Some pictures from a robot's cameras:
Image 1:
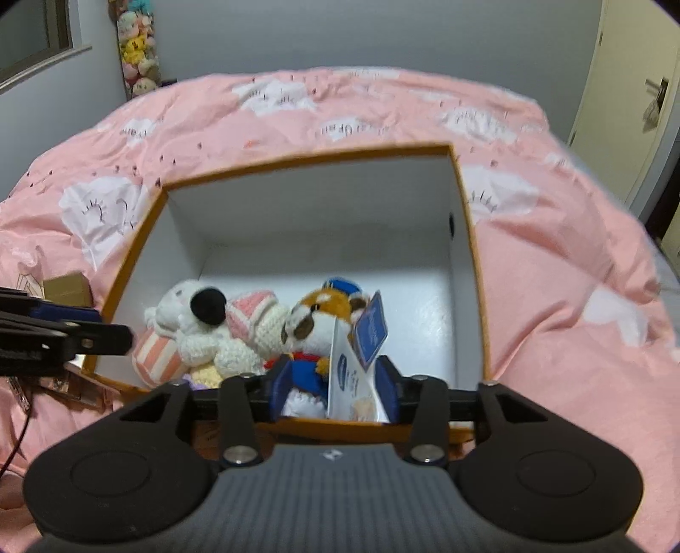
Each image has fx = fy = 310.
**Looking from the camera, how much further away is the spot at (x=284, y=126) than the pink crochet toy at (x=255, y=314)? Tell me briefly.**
About 38.7 cm.

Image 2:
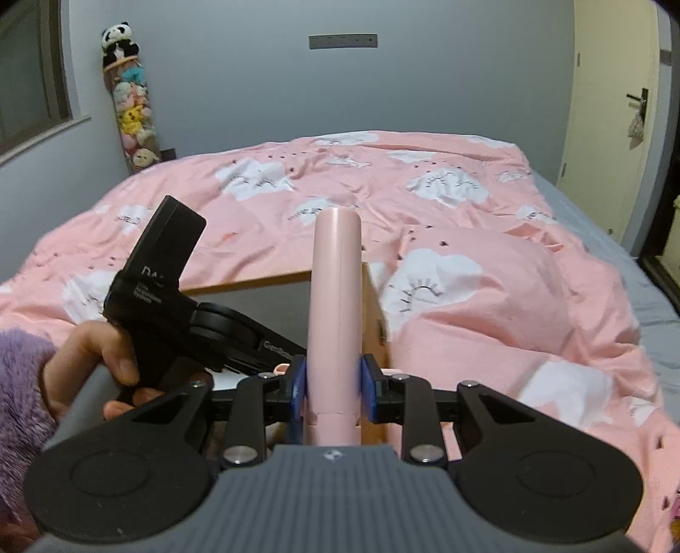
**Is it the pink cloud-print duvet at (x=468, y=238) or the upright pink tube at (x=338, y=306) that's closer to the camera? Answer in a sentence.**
The upright pink tube is nearer the lens.

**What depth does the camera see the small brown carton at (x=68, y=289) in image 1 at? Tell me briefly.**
Roughly 28.6 cm from the viewpoint.

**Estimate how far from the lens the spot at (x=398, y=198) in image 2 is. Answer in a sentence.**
That's 71.9 cm.

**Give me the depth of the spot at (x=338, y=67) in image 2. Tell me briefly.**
Around 166.6 cm.

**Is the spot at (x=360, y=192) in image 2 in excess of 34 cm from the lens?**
yes

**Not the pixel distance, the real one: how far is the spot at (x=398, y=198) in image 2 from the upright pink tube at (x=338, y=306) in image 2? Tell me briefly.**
approx 63.5 cm

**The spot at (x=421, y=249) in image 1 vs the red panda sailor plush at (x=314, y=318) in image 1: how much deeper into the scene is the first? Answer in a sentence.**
The spot at (x=421, y=249) in image 1 sits 8.5 cm further back.

